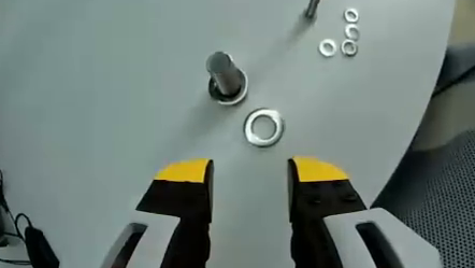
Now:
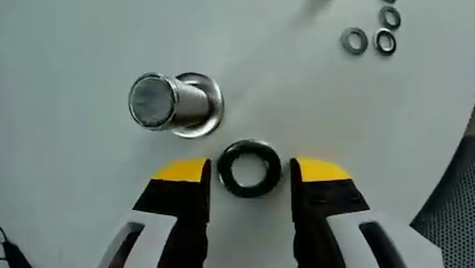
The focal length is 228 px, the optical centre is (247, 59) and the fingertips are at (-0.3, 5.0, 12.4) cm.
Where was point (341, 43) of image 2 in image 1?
[317, 52]
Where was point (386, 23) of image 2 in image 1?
[350, 37]
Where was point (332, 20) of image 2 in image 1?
[311, 38]
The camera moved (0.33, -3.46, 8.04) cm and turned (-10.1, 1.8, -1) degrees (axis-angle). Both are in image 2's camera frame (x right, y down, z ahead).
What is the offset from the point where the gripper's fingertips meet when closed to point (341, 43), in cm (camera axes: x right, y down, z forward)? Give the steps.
Match in image 1: (317, 52)
Lens distortion: small
Without the rotation = (317, 52) rotated by (10.1, -1.8, 1) degrees = (311, 13)
Disparity in x = 311 - 341 = -30 px
Pixels from centre = 311 - 247 = 64 px
Depth = (focal length * move right - pixels from centre * move ahead) / disparity = (228 * 0.33 - 64 * 8.04) / (-30) = (75.24 - 514.56) / (-30) = -439.32 / (-30) = 14.6 cm
Right of the camera ≈ 6.4 cm
Down from the camera ≈ -1.1 cm
From the fingertips = (right, down, depth) - fingertips = (6.4, -1.1, 14.6) - (-0.3, 5.0, 12.4) = (6.7, -6.1, 2.2) cm
Is that point where the fingertips would close? no
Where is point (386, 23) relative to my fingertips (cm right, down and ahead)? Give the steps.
Match in image 1: (350, 37)
Lens distortion: too large to triangulate
Depth ≈ 14.2 cm
Right of the camera ≈ 10.1 cm
Down from the camera ≈ -2.6 cm
From the fingertips = (right, down, depth) - fingertips = (10.1, -2.6, 14.2) - (-0.3, 5.0, 12.4) = (10.4, -7.6, 1.8) cm
Is that point where the fingertips would close? no
